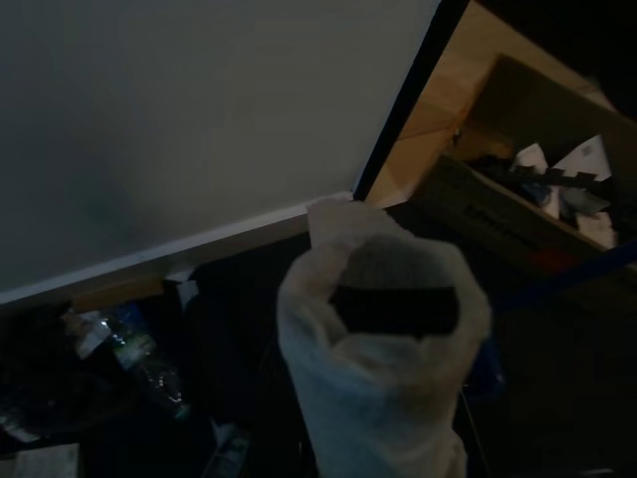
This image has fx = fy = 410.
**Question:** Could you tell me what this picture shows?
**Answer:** A dim view down toward a dark floor beside a pale wall, with a pale, cloth-like wrapped object in front, an open cardboard box on the right and clutter including a clear plastic bottle on the left.

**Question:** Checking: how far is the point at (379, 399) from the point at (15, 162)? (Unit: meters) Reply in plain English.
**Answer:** Just about 0.362 metres.

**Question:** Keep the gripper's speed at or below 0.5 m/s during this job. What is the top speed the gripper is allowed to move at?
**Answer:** 0.5 m/s

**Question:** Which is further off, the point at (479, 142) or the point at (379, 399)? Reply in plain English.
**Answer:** That would be the point at (479, 142).

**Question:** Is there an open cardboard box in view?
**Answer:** Yes, on the right.

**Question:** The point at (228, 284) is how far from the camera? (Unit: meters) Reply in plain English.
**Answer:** 0.668 metres.

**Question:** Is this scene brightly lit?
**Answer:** No, the scene is quite dark.

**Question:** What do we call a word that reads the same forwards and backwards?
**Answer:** A word that reads the same in both directions is called a palindrome.

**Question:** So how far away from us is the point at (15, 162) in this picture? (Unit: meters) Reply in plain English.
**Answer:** The camera is 0.328 metres from the point at (15, 162).

